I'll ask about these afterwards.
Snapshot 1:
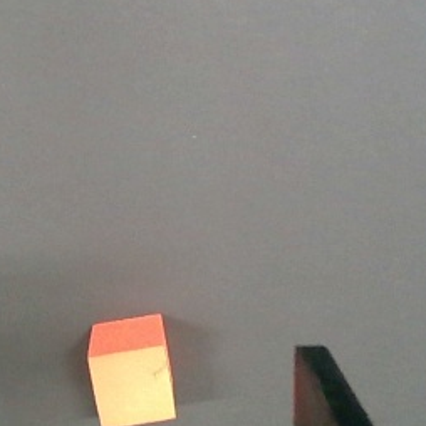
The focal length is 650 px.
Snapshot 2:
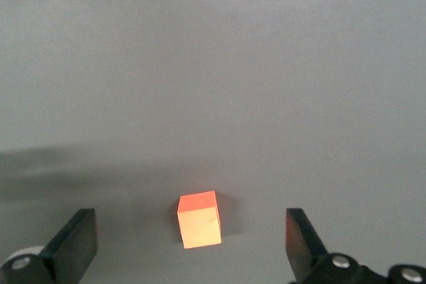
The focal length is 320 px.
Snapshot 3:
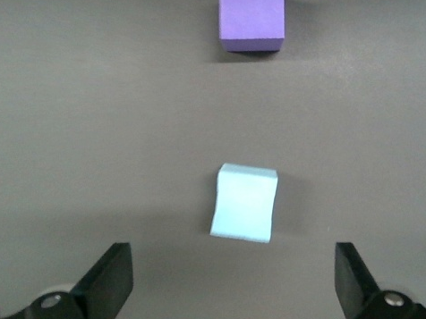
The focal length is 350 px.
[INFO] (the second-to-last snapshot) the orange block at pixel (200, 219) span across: 6.5 centimetres
